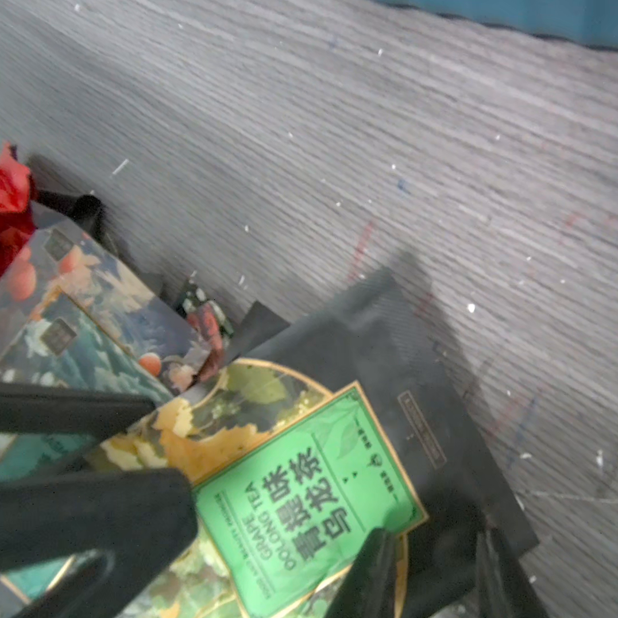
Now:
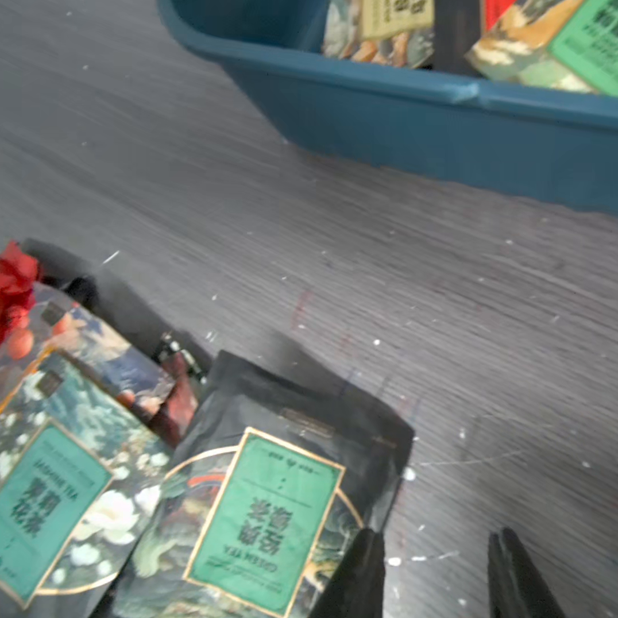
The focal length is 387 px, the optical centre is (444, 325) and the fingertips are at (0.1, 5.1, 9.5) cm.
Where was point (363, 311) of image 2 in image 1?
[451, 260]
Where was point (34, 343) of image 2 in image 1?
[38, 282]
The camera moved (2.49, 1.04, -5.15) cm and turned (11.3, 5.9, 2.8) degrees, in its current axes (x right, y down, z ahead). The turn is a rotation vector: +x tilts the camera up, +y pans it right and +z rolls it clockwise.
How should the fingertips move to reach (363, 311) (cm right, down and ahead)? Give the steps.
In image 1: (451, 260)
Lens distortion: small
Without the rotation = (451, 260) rotated by (-11.3, -5.9, -2.8) degrees = (410, 338)
Parallax in x = 410 − 363 = 47 px
Pixels from centre = 410 − 444 = -34 px
Depth = (focal length × move right − pixels from centre × move ahead) ÷ parallax = (387 × 2.49 − (-34) × (-5.15)) ÷ 47 = (963.63 − 175.1) ÷ 47 = 788.53 ÷ 47 = 16.8 cm
Right of the camera = (x − centre x) × depth ÷ focal length = (363 − 444) × 16.8 ÷ 387 = -3.5 cm
Down from the camera = (y − centre y) × depth ÷ focal length = (311 − 325) × 16.8 ÷ 387 = -0.6 cm
From the fingertips = (right, down, depth) − fingertips = (-3.5, -0.6, 16.8) − (0.1, 5.1, 9.5) = (-3.6, -5.7, 7.3) cm
Between the fingers? no
